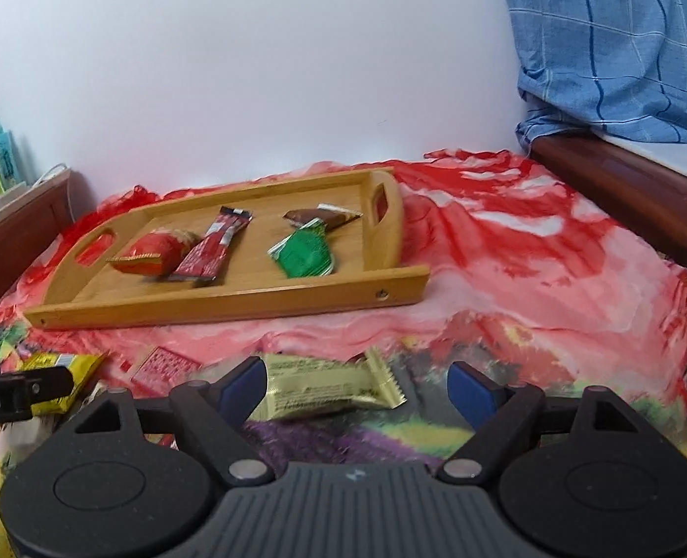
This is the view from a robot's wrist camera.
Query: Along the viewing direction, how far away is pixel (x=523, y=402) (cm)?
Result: 8.0 centimeters
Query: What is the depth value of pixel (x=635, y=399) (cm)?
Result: 14.8 centimeters
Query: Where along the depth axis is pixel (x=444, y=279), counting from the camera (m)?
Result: 0.249 meters
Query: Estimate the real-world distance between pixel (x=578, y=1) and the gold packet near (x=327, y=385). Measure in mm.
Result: 719 millimeters
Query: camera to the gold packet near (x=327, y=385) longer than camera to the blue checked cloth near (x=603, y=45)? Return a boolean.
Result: False
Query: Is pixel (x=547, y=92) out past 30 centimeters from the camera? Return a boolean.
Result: True
